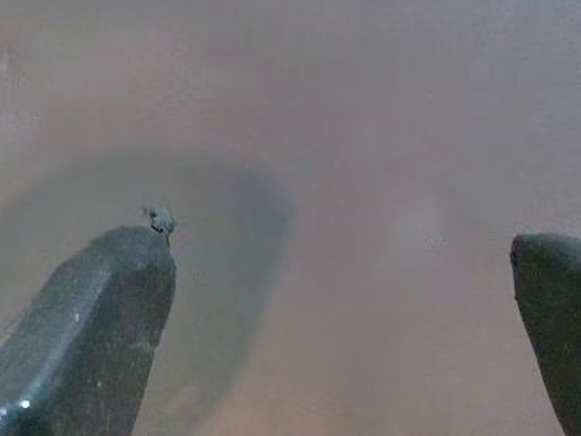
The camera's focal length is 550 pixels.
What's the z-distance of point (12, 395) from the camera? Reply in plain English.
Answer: 57mm from the camera.
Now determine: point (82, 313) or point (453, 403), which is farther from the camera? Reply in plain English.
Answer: The farther one is point (453, 403).
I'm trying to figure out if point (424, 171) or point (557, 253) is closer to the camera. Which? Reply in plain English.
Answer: Point (557, 253) sits closer.
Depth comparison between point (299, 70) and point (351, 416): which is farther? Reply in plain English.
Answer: I'd go with point (351, 416).
